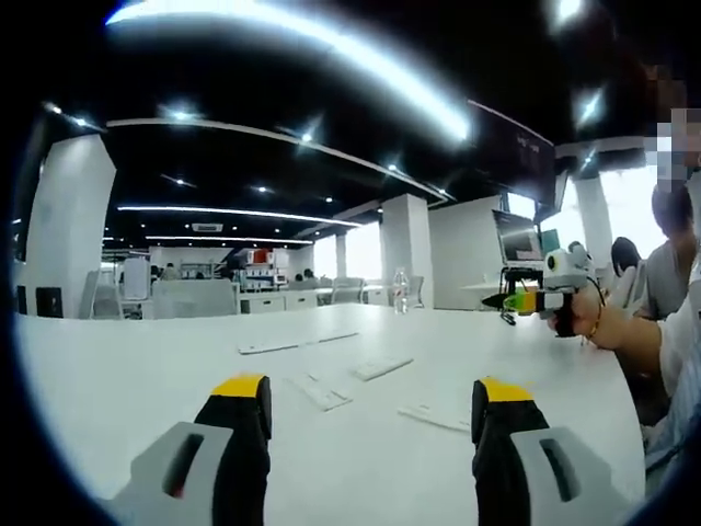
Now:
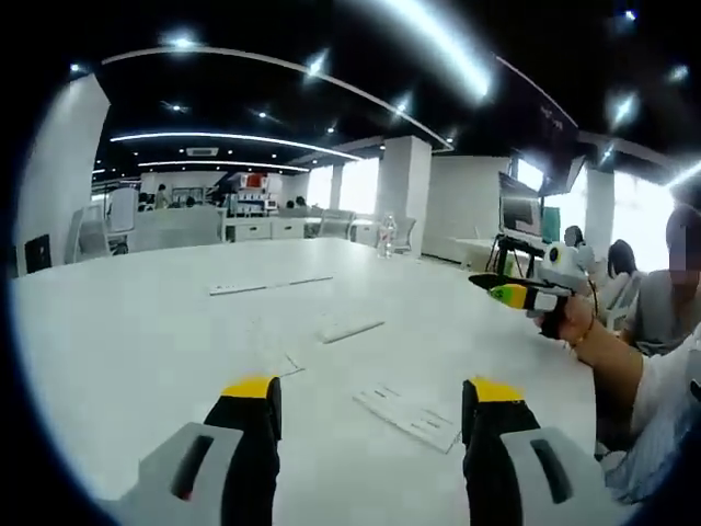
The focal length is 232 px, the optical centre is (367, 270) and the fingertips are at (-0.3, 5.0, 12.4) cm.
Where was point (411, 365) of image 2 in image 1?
[445, 384]
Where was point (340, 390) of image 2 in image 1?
[386, 411]
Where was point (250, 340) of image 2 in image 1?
[293, 384]
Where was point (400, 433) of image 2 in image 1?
[451, 431]
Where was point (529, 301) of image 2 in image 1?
[539, 304]
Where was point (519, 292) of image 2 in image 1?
[529, 297]
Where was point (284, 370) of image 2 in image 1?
[333, 403]
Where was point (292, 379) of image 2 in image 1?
[343, 409]
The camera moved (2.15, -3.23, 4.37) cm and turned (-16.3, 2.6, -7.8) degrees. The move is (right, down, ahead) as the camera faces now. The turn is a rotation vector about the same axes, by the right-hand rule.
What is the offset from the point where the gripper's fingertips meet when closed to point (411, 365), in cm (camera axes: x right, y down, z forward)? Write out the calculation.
In image 1: (445, 384)
Lens distortion: too large to triangulate
Estimated depth ~ 25.3 cm
Right of the camera ~ 5.2 cm
Down from the camera ~ 11.2 cm
Offset = (right, down, depth) - fingertips = (5.2, 11.2, 25.3) - (-0.3, 5.0, 12.4) = (5.5, 6.2, 12.9) cm
Would closing now pinch that exact spot? no
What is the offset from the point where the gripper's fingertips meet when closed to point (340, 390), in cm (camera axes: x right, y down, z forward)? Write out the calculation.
In image 1: (386, 411)
Lens distortion: too large to triangulate
Estimated depth ~ 20.2 cm
Right of the camera ~ -2.6 cm
Down from the camera ~ 11.6 cm
Offset = (right, down, depth) - fingertips = (-2.6, 11.6, 20.2) - (-0.3, 5.0, 12.4) = (-2.3, 6.6, 7.8) cm
Would closing now pinch that exact spot? no
